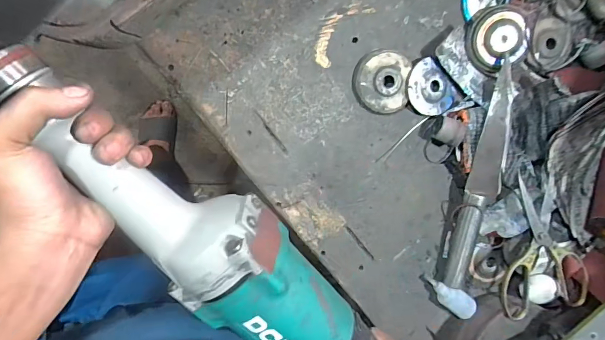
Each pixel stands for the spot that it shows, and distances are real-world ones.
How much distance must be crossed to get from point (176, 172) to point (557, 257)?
1.132 m

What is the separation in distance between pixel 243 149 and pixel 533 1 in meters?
0.420

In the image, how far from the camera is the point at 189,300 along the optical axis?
0.976 ft

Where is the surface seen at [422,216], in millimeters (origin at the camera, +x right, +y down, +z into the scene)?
(172, 66, 565)

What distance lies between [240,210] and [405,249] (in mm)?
342

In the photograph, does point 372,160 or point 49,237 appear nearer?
point 49,237

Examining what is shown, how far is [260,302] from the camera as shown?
0.295 metres

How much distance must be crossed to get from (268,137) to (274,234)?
21.9cm

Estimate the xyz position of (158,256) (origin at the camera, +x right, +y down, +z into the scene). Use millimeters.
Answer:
(-106, 64, 288)

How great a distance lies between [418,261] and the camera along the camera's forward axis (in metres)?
0.570

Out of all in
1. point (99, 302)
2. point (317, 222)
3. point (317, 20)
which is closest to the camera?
point (99, 302)

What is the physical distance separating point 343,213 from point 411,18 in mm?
273

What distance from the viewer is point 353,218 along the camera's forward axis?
549mm

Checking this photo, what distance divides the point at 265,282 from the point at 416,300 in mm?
373

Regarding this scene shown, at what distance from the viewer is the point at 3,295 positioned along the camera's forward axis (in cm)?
23.0

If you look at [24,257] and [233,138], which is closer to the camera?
[24,257]

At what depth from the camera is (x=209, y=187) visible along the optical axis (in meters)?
1.379

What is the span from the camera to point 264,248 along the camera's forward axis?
0.293 m

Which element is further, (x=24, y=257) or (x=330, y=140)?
(x=330, y=140)

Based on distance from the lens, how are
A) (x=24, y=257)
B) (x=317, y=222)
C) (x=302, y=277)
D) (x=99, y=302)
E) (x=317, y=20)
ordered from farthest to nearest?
(x=317, y=222)
(x=317, y=20)
(x=99, y=302)
(x=302, y=277)
(x=24, y=257)

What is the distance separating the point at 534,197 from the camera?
1.698 feet

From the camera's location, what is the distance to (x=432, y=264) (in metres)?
0.576

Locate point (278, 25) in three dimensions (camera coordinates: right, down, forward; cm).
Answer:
(-3.1, -18.2, 48.6)
